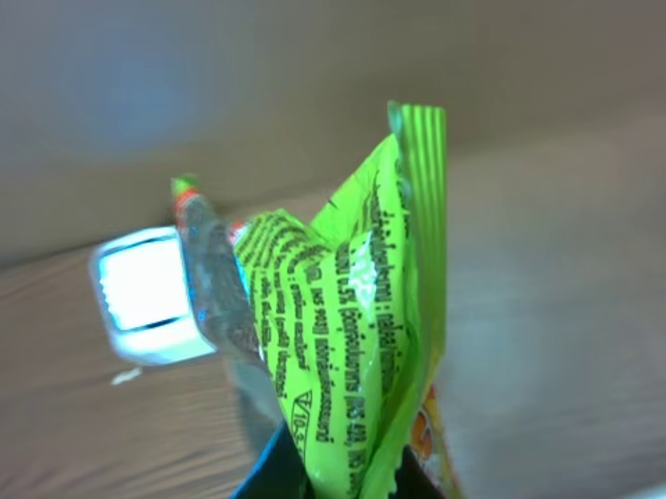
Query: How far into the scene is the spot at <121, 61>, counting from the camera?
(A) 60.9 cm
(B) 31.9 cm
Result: B
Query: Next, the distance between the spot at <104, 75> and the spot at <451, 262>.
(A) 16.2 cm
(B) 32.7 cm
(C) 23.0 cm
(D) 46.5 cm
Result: B
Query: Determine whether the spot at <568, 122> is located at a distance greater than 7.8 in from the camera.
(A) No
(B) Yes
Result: B
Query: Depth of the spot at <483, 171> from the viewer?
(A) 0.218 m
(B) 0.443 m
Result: B
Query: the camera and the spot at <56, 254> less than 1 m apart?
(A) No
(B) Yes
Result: B
